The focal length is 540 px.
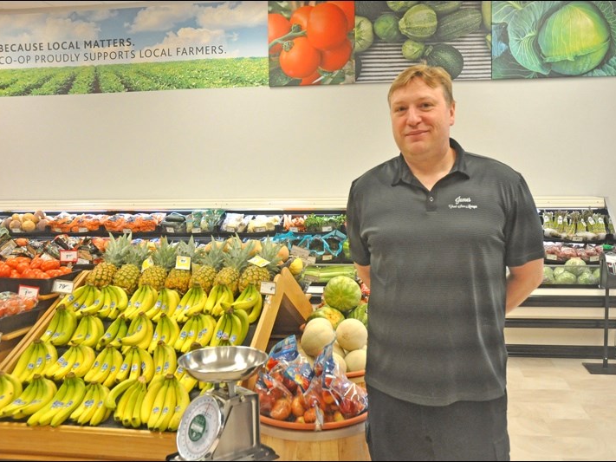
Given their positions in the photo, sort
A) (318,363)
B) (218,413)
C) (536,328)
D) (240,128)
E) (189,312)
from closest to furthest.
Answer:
(218,413) < (318,363) < (189,312) < (536,328) < (240,128)

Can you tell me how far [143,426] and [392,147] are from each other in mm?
5094

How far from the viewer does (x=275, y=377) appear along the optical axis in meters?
2.16

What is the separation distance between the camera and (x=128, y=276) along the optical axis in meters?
2.91

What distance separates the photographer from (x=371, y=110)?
21.5 ft

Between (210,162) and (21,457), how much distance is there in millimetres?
4951

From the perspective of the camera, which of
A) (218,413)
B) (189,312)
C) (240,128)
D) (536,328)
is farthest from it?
(240,128)

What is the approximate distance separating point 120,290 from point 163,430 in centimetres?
99

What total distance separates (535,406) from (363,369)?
2421 mm

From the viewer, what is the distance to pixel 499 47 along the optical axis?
6318 mm

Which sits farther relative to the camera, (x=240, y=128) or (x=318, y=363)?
(x=240, y=128)

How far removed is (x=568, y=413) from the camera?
4.05 meters

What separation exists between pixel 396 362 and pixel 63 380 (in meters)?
1.49

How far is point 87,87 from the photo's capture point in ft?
22.8

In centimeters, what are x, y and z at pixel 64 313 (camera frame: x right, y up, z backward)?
(-118, -40, -264)

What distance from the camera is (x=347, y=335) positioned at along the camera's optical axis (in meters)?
2.61

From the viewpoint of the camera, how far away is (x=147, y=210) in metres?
6.50

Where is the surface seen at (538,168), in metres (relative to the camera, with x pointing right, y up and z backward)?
(2.74, 0.74, -6.36)

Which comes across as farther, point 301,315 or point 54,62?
point 54,62

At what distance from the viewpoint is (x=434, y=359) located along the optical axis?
5.65ft

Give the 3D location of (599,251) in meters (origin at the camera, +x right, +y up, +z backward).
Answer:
(3.05, -0.22, -5.59)

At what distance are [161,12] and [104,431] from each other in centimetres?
601

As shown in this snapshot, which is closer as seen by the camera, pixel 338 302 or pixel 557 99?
pixel 338 302
